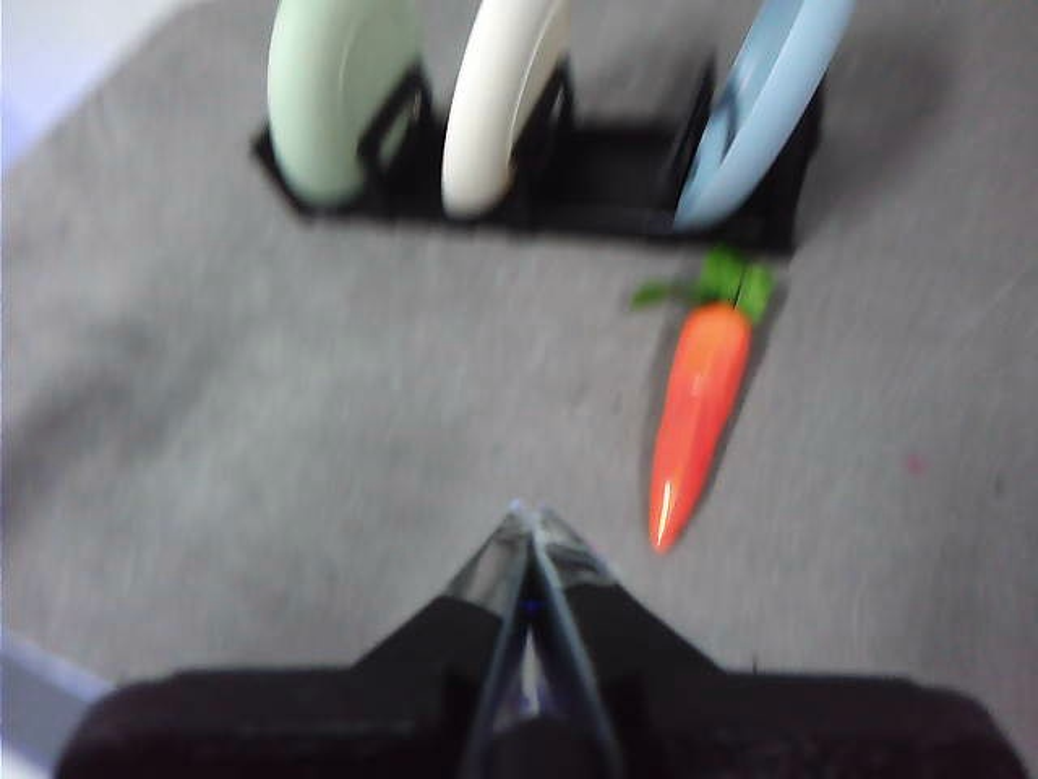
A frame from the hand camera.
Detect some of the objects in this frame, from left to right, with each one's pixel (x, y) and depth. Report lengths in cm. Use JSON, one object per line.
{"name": "white plate", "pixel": [333, 64], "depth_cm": 45.0}
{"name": "white plate", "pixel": [513, 51], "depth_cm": 39.2}
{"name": "orange toy carrot", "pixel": [714, 343], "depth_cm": 39.3}

